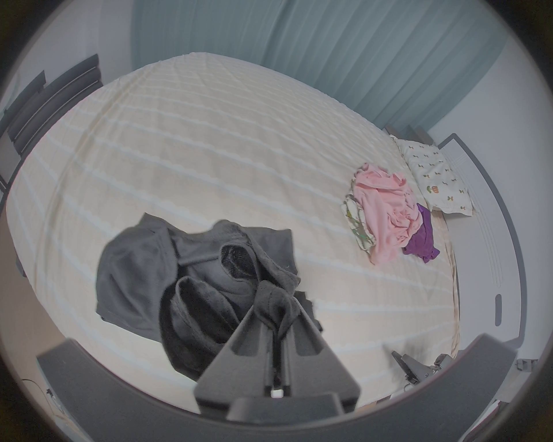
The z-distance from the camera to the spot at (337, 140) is 48.5 cm.
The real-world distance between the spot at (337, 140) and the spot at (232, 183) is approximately 44.0 cm.
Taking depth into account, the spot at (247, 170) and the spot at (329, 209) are 19.3 cm apart.
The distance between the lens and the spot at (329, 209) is 32.1 cm.
